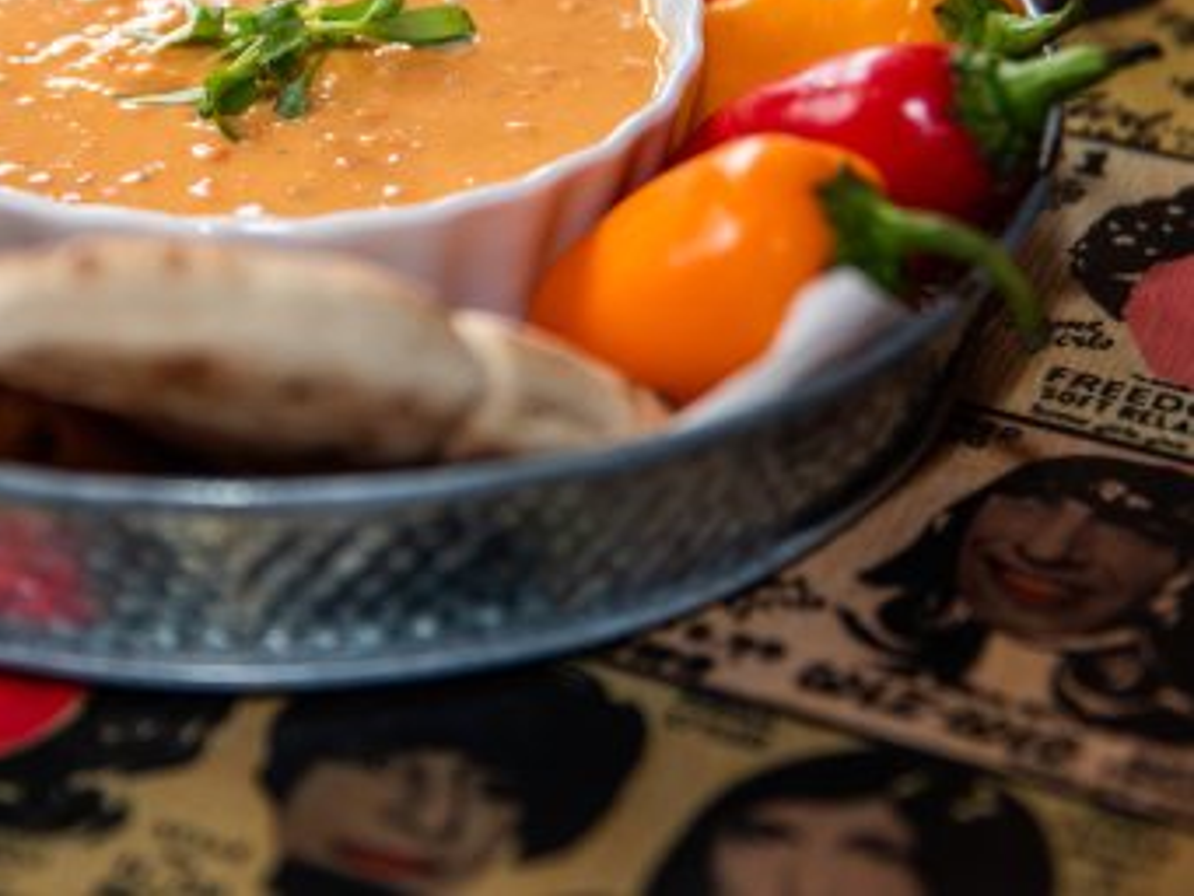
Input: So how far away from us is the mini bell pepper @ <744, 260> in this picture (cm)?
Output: Around 68.1cm.
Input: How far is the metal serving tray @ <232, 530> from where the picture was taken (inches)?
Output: 25.0in from the camera.
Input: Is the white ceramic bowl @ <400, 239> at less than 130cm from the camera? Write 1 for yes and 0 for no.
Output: 1
